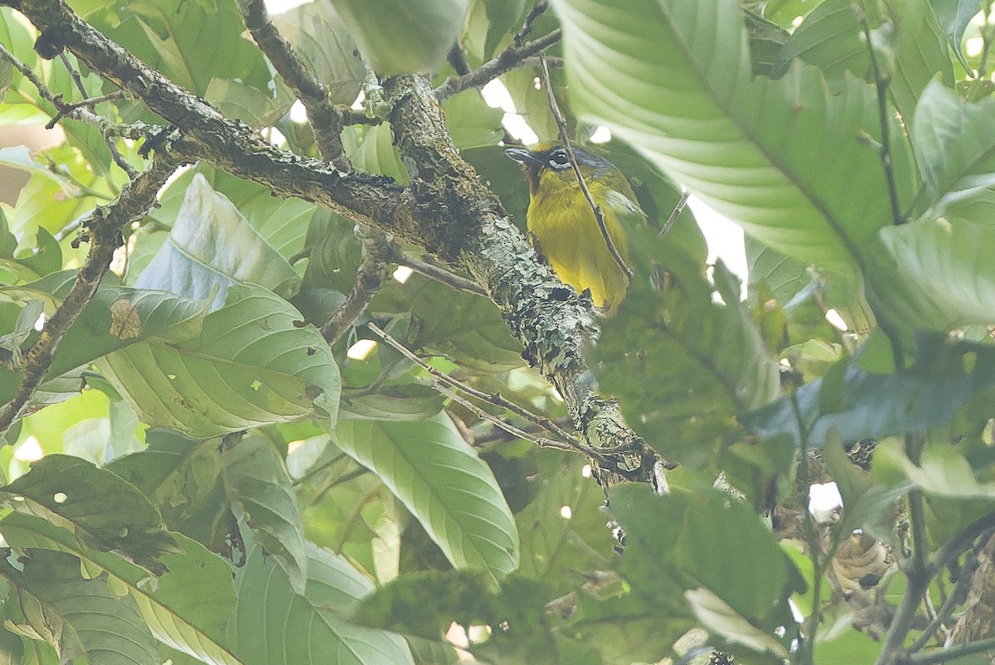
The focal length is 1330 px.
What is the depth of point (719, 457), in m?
0.449
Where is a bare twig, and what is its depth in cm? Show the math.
Position in the image: (577, 168)
Opposite edges: (539, 55), (628, 278)
Size in pixels = √((628 - 539)² + (278 - 55)²) = 240 px
Actual size ≈ 11.1 cm
Distance from the camera = focal length · actual size / size in pixels = 1330 · 11.1 / 240 = 61.5 cm
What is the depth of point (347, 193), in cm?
65.7
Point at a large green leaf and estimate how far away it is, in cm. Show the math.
Position in the image: (230, 371)
Opposite edges: (115, 386), (330, 356)
Size in pixels = √((330 - 115)² + (386 - 356)²) = 217 px
Actual size ≈ 11.3 cm
Distance from the camera = focal length · actual size / size in pixels = 1330 · 11.3 / 217 = 69.3 cm
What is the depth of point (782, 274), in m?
0.726
